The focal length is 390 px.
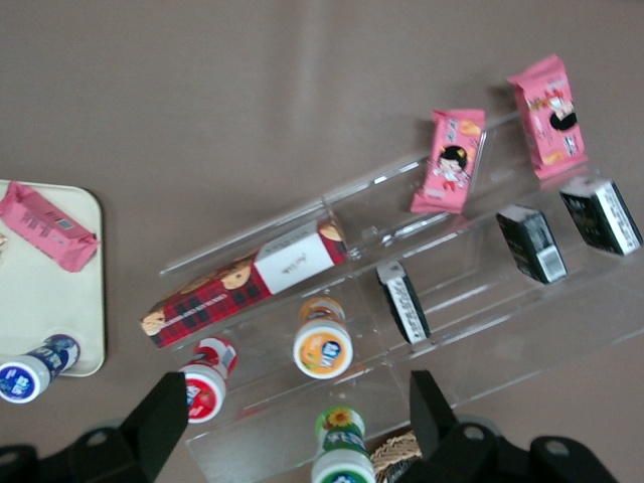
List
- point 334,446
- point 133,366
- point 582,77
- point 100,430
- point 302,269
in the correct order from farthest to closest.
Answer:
point 133,366
point 582,77
point 302,269
point 334,446
point 100,430

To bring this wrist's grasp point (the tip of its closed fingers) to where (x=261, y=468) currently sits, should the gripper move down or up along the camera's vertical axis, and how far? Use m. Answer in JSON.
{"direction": "down", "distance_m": 0.185}

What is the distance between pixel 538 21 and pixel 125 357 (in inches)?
27.34

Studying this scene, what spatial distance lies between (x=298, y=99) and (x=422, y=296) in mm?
304

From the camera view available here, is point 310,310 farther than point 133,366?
No

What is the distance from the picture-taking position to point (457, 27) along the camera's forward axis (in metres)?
0.46

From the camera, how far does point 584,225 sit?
40.0cm

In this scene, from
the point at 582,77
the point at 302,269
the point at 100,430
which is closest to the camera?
the point at 100,430

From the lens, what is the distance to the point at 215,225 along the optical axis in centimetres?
50.8

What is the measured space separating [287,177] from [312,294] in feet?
0.50

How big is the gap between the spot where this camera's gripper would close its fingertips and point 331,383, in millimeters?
256

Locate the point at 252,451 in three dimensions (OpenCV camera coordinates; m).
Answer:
(-0.078, 0.219, 0.403)

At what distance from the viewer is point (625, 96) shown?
47.7 centimetres

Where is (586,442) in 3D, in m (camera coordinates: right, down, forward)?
(0.389, 0.300, 0.575)

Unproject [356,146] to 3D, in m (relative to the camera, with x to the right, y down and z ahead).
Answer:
(0.038, -0.120, 0.488)

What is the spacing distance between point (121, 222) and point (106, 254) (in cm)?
4.9

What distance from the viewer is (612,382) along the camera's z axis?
0.56 m

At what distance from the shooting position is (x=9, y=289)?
0.52 metres

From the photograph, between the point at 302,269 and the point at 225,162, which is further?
the point at 225,162

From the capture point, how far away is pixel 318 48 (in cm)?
46.5

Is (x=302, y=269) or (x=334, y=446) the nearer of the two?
(x=334, y=446)

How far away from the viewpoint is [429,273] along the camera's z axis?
1.710ft

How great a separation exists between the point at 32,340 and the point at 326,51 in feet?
1.83

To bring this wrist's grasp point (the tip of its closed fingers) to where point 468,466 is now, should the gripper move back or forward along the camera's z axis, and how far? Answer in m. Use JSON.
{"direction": "back", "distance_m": 0.073}

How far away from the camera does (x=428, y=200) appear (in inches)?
17.36

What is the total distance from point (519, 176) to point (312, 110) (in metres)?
0.28

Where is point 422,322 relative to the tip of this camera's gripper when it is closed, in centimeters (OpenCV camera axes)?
(10.5, 2.7, 23.0)
